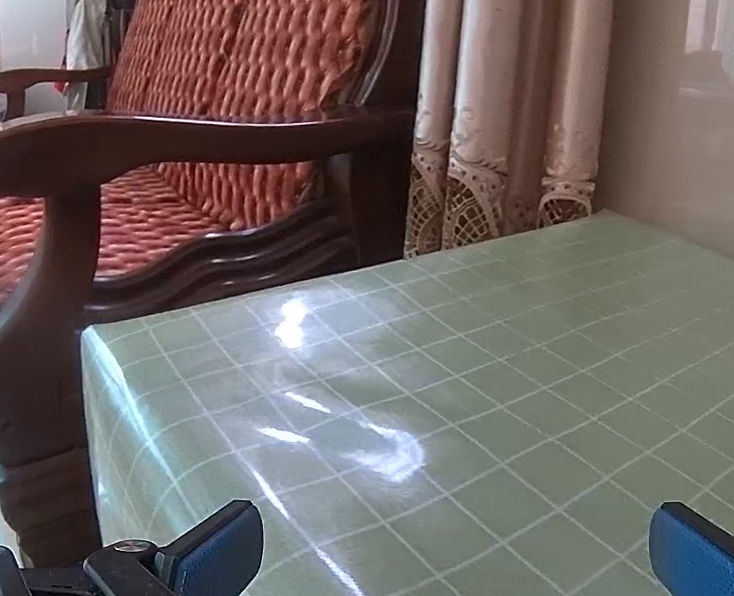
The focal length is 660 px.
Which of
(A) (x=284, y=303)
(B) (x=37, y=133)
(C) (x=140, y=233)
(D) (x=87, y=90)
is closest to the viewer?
(A) (x=284, y=303)

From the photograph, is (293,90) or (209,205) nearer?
(293,90)

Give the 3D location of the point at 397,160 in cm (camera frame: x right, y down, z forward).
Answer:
(3.5, -16.9, 80.7)

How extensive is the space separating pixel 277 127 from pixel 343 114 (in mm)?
104

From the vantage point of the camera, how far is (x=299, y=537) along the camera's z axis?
25.3cm

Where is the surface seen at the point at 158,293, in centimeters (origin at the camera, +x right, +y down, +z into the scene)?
(-24.1, -0.8, 74.2)

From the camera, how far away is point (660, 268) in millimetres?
535

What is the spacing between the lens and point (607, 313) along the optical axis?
44.8 centimetres

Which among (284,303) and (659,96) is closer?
(284,303)

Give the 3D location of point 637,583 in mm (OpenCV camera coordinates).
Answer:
(104, 112, 227)

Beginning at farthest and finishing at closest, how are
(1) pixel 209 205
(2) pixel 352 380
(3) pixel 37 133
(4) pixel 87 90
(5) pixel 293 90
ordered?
(4) pixel 87 90 → (1) pixel 209 205 → (5) pixel 293 90 → (3) pixel 37 133 → (2) pixel 352 380

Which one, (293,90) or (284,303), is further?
(293,90)

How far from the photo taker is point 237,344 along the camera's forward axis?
1.298 ft

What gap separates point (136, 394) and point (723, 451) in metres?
0.32

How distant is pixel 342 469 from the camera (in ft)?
0.96

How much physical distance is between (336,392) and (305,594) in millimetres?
138

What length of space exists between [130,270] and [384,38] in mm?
430

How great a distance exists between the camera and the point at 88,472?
2.402ft

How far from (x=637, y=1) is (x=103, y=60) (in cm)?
195.5

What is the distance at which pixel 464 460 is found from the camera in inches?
11.80

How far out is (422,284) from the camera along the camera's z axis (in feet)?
1.56

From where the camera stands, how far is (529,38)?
2.187 feet

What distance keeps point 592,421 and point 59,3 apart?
9.609 ft
